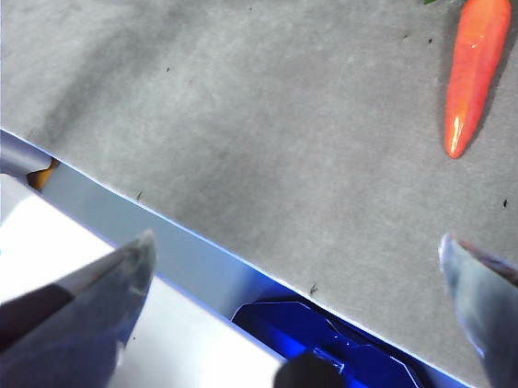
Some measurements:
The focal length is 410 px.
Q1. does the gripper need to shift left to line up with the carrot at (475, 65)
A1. no

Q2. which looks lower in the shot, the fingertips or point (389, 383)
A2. Point (389, 383).

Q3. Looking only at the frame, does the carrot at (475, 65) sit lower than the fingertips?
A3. No.

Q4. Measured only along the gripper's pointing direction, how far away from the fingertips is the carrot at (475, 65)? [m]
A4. 0.222 metres forward.

